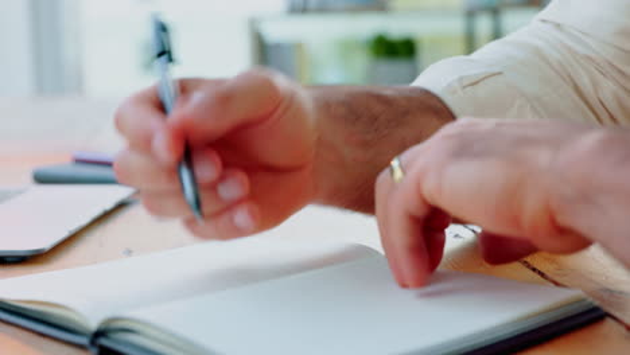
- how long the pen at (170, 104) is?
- 12.7cm
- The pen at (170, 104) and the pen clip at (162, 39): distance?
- 6.5cm
